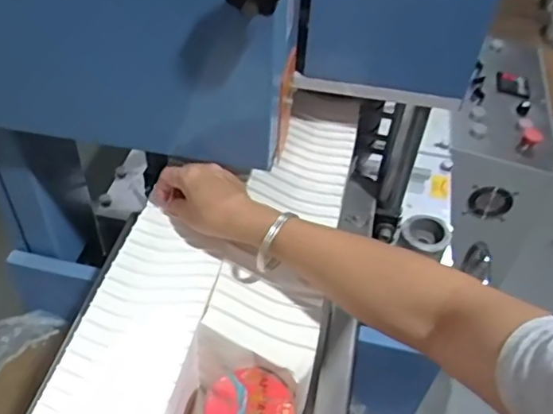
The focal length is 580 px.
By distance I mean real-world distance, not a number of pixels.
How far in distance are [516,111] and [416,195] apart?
0.401m

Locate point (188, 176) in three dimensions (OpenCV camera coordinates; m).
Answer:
(-0.092, -0.032, 0.599)

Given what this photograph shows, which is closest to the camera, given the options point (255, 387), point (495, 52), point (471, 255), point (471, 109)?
point (255, 387)

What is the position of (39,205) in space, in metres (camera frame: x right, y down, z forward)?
(-0.337, -0.002, 0.803)

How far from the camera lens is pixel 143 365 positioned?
73.5cm

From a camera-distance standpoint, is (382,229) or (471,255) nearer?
(382,229)

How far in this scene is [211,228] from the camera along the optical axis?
0.592 meters

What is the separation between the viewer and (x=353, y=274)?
0.502m

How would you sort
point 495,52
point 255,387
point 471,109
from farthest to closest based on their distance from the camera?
point 495,52 → point 471,109 → point 255,387

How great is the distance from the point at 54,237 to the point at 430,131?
747 mm

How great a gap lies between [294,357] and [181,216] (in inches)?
8.02

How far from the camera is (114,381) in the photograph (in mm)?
727

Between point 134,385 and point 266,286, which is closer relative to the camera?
point 266,286

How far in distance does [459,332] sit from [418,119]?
14.17 inches

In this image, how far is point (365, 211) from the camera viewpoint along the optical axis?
0.828 meters

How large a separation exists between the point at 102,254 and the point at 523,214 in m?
1.444

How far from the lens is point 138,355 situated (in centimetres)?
73.7

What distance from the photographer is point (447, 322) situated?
1.490ft

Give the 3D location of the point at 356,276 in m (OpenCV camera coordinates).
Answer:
(0.068, 0.060, 0.501)

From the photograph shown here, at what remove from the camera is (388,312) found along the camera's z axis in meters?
0.486

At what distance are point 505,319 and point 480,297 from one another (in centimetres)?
2.4

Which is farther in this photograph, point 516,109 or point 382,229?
point 516,109

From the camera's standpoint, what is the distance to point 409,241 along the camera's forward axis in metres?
0.946
